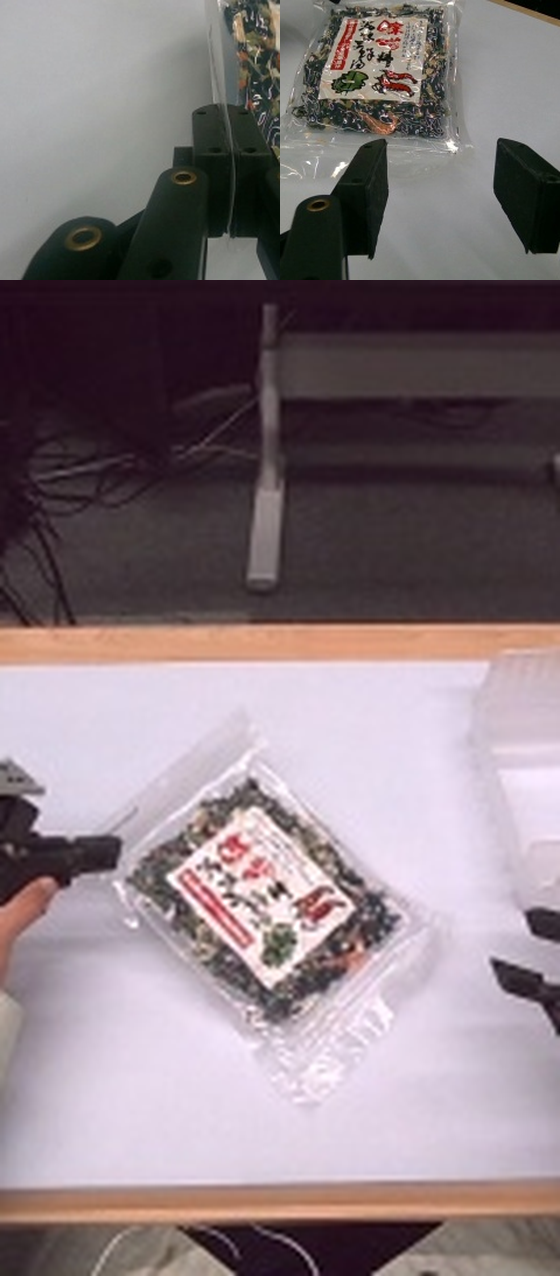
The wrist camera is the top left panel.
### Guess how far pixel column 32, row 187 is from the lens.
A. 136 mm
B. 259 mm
A. 136 mm

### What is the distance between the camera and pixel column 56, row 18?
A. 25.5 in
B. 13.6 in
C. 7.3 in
C. 7.3 in

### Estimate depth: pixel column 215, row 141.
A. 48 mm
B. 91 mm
B. 91 mm

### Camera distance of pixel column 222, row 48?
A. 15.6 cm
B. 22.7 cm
A. 15.6 cm

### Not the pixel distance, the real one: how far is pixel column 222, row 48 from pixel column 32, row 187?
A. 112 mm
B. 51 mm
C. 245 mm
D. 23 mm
A. 112 mm

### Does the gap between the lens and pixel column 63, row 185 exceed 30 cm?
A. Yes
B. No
B. No

